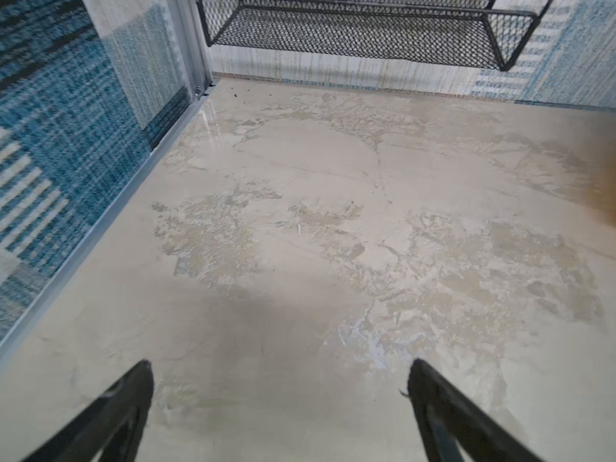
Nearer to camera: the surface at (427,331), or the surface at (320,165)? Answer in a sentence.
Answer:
The surface at (427,331) and the surface at (320,165) differ in depth, and the closer of them is the surface at (427,331).
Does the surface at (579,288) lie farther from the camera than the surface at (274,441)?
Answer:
Yes
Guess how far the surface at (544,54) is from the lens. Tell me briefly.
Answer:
The depth at the surface at (544,54) is 373 mm.
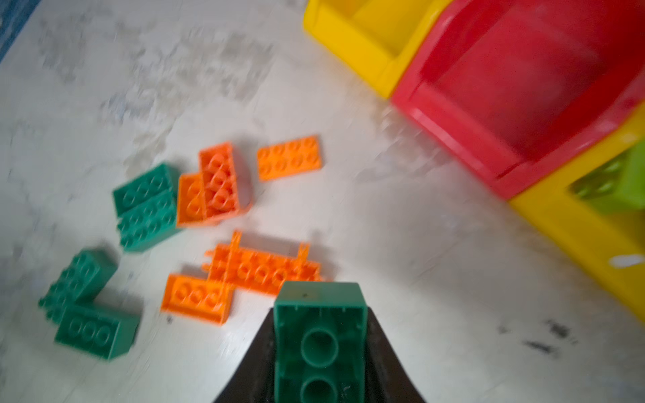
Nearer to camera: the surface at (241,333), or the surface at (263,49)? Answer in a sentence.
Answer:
The surface at (241,333) and the surface at (263,49) differ in depth, and the closer of them is the surface at (241,333).
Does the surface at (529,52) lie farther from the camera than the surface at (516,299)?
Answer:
Yes
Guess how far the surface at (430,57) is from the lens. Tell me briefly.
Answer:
The depth at the surface at (430,57) is 172 mm.
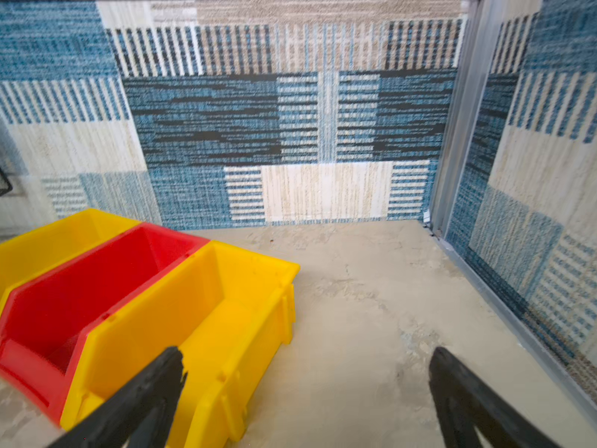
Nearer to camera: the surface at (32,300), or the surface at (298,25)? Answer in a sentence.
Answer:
The surface at (32,300) and the surface at (298,25) differ in depth, and the closer of them is the surface at (32,300).
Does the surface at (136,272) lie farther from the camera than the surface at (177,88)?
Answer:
No
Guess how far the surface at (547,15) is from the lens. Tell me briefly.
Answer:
The depth at the surface at (547,15) is 282 mm.
